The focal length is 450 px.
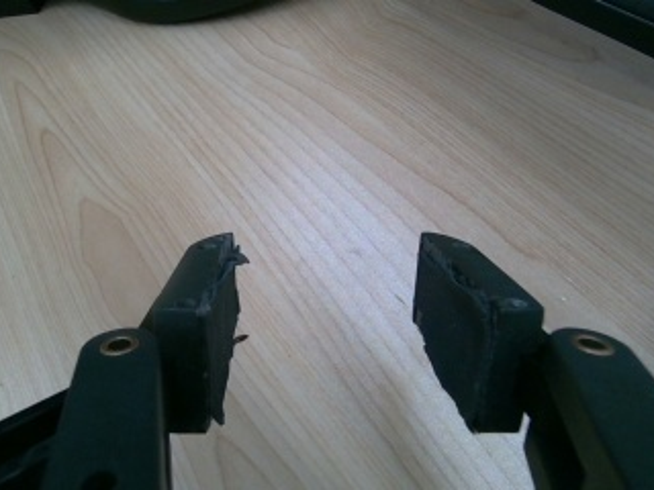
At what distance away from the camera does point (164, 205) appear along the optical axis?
0.196 metres

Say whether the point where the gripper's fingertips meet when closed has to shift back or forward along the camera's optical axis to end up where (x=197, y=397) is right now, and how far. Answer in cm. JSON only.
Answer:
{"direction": "back", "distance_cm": 4.2}

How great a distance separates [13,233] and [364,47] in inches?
7.63

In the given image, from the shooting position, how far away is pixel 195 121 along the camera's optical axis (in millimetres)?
217

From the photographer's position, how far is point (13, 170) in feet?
0.707

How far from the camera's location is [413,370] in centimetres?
15.5

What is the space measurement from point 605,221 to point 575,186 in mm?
17

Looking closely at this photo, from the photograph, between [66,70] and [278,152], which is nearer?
[278,152]

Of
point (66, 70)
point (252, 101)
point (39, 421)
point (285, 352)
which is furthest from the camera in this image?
point (66, 70)

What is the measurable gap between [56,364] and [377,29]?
216mm

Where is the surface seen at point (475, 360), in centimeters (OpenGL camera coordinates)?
(2.5, -2.0, -7.7)

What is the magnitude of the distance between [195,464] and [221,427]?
1.4 centimetres

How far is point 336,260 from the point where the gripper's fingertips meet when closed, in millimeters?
63

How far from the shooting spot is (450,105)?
20.4cm

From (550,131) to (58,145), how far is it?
234mm

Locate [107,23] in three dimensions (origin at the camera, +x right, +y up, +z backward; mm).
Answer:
(-134, 136, -260)

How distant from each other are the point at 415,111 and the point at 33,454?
189 mm

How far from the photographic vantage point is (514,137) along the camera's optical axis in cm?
19.3

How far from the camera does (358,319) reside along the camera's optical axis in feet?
0.540

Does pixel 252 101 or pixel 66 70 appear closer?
pixel 252 101

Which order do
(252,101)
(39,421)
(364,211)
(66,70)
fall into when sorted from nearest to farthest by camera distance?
(39,421)
(364,211)
(252,101)
(66,70)

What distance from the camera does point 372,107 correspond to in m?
0.208

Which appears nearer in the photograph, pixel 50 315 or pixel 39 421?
pixel 39 421

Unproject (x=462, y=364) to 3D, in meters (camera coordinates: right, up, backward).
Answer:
(0.024, -0.021, -0.082)

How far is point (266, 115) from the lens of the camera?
21.3 centimetres

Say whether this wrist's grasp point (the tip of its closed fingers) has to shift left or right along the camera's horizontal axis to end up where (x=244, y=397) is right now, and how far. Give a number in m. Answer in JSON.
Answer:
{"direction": "left", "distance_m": 0.029}

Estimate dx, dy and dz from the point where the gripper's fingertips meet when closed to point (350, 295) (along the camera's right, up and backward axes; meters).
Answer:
(0.009, -0.012, -0.056)
